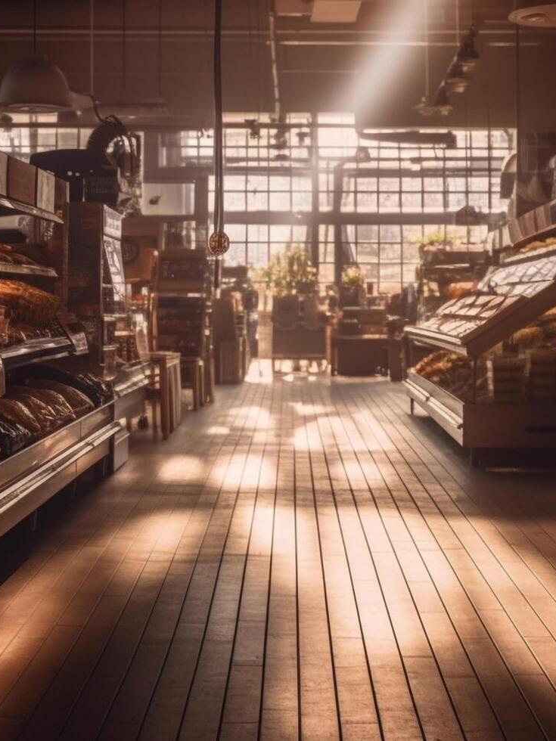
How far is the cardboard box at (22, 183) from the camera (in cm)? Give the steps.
Opposite edges: (22, 160), (22, 203)
Actual size ≈ 24.7 cm
Size in the image = 203 − 160 = 43 px
Focal length ≈ 1010 px
Depth = focal length × actual size ÷ size in the image = 1010 × 24.7 ÷ 43 = 580.2 cm
